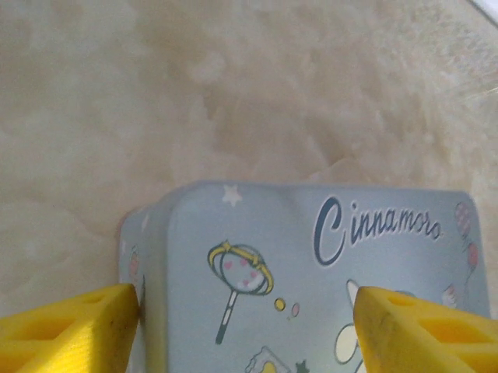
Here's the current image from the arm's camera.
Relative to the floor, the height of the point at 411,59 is 0.0cm.
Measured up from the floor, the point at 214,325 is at 7.4cm.
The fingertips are 6.6cm off the floor.
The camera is 14.8cm above the floor.
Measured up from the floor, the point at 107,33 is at 0.0cm.
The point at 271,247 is 7.5cm above the floor.
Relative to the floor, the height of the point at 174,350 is 7.3cm.
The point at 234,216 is 7.4cm above the floor.
